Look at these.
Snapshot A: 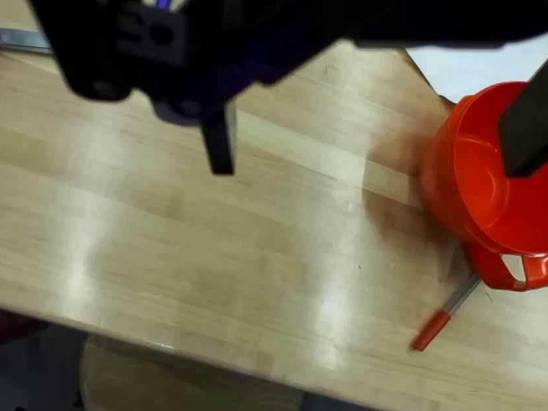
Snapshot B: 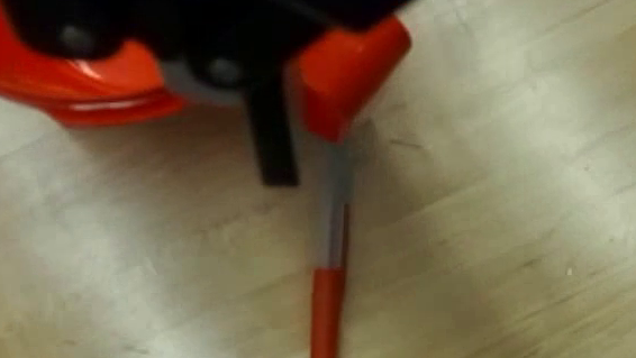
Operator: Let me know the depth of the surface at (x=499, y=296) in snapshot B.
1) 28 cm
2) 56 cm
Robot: 1
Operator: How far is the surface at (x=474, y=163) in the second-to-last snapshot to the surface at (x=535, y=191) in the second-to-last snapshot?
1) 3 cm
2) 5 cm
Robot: 2
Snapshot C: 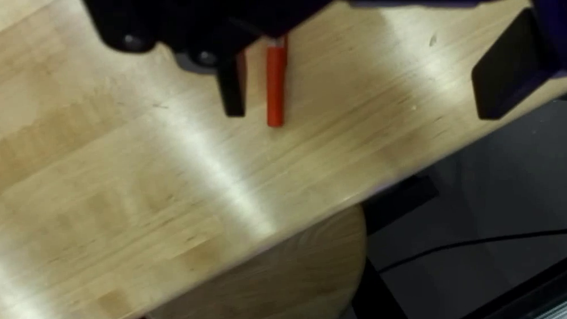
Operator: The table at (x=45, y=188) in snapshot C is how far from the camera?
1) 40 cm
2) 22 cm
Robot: 2
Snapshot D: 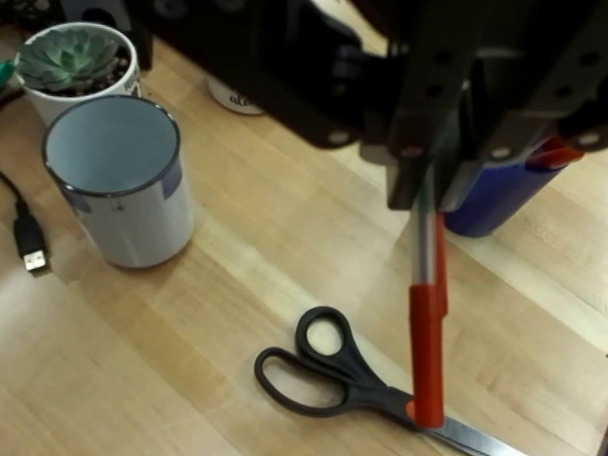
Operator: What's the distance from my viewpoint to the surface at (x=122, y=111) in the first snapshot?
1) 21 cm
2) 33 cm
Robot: 2
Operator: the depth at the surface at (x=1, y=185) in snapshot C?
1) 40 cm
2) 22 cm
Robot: 2
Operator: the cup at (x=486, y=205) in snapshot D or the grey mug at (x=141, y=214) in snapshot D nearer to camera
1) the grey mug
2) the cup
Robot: 1
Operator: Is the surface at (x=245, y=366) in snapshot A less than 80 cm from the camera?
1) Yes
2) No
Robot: 1
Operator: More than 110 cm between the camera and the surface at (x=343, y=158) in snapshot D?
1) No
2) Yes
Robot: 1
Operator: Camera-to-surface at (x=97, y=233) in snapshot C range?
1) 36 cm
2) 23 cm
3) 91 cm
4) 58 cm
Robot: 2
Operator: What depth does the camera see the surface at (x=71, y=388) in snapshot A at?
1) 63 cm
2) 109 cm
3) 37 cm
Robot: 2
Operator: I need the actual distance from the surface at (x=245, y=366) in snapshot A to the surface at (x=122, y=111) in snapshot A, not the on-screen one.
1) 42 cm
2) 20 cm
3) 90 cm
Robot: 2
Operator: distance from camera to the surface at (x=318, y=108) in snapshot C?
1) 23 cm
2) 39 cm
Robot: 1
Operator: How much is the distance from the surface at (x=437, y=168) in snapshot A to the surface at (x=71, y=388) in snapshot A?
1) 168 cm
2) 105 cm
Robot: 2
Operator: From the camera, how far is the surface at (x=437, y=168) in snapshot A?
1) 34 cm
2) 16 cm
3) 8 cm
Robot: 1
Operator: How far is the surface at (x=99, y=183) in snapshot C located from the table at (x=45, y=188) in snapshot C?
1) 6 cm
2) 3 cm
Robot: 2
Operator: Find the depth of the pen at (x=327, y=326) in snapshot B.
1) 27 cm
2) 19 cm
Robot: 1
